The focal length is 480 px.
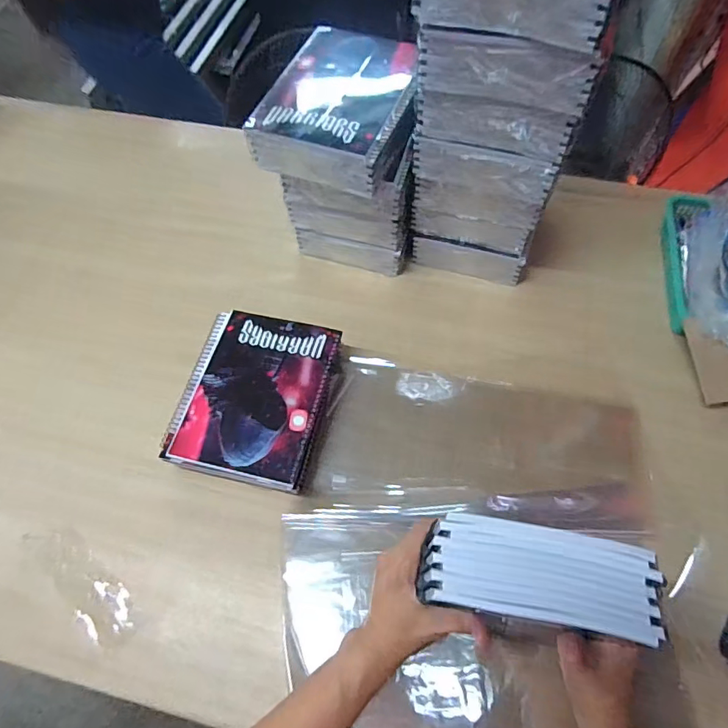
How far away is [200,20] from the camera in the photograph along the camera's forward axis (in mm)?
2173

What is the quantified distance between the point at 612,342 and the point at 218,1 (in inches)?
97.31

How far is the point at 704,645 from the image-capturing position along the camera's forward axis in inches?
19.94

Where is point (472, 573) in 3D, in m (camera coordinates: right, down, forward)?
(0.080, 0.154, 0.356)

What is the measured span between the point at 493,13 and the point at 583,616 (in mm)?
487

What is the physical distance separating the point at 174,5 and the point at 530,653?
289.4 centimetres

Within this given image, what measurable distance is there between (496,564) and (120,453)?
1.648ft

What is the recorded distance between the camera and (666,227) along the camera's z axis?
0.768m

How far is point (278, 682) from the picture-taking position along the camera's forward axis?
1.646 ft

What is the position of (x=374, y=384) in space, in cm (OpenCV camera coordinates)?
(1.4, 2.8, 65.5)

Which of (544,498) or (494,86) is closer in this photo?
(494,86)

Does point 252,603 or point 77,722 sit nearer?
point 252,603

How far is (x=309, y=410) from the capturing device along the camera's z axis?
58.1 cm

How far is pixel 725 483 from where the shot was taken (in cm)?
57.8

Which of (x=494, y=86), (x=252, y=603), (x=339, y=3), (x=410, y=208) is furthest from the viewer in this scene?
(x=339, y=3)

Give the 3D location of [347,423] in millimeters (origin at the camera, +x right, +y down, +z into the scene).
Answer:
(-22, 78, 637)

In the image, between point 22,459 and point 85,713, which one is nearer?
point 22,459

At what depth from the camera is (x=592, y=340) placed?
0.700 meters

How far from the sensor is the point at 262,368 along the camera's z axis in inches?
24.03

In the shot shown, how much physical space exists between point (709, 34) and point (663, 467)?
206.7 cm

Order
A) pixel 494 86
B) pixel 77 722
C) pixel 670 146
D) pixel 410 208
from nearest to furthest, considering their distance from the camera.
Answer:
1. pixel 494 86
2. pixel 410 208
3. pixel 77 722
4. pixel 670 146

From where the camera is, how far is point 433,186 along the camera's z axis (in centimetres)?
61.6

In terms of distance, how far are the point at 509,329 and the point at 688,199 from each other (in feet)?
1.135
